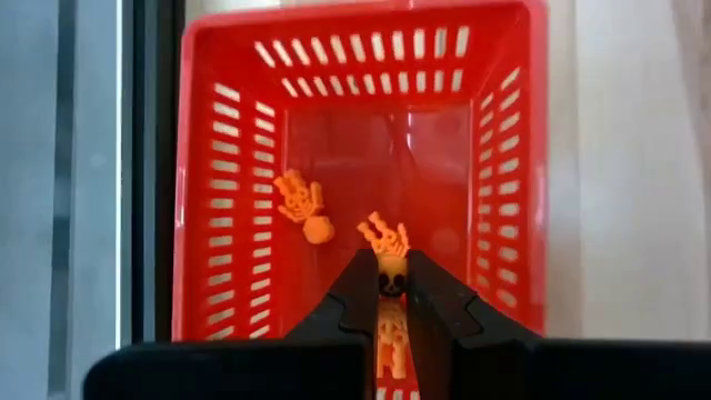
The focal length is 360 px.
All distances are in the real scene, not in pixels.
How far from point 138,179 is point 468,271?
0.510 ft

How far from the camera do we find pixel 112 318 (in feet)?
0.611

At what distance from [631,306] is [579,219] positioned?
3.9cm

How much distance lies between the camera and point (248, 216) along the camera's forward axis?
0.148 metres

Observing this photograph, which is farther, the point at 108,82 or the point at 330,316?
the point at 108,82

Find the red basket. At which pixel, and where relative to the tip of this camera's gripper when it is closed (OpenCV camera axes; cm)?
(240, 167), offset (-5.7, -3.3, 3.4)

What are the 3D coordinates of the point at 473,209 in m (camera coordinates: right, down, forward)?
(0.048, 0.003, 0.150)

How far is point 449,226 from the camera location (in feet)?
0.506

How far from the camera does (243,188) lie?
0.145 meters

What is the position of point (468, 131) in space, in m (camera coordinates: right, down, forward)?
(0.046, -0.030, 0.153)

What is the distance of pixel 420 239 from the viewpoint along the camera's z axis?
15.6cm

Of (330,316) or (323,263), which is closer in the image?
(330,316)

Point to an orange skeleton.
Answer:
(387,247)

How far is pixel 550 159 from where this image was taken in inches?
5.84

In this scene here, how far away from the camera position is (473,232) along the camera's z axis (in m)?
0.150

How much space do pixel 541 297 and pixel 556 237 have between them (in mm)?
61

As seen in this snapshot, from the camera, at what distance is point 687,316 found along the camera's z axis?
0.138 m

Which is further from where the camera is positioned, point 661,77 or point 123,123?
point 123,123

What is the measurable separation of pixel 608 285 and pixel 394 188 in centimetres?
9.5
